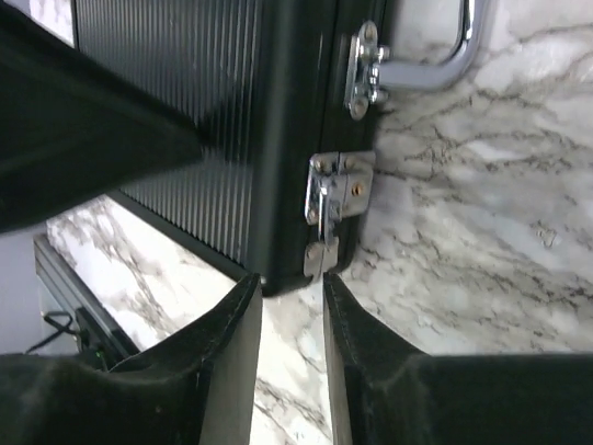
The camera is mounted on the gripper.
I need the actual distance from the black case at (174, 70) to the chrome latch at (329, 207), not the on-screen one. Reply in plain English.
The chrome latch at (329, 207) lies at a distance from the black case at (174, 70) of about 9.6 centimetres.
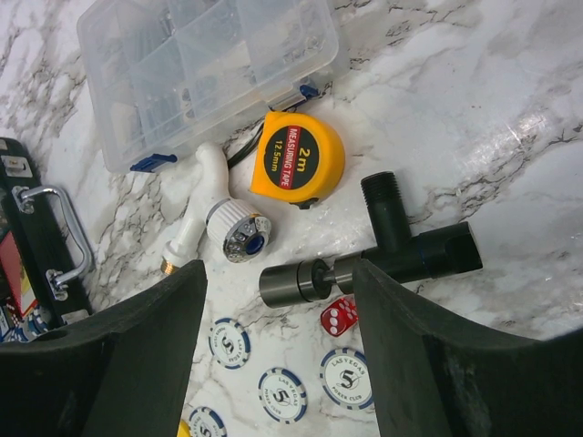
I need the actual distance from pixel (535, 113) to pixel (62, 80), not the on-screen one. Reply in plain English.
Pixel (62, 80) lies at a distance from pixel (535, 113) of about 43.6 centimetres.
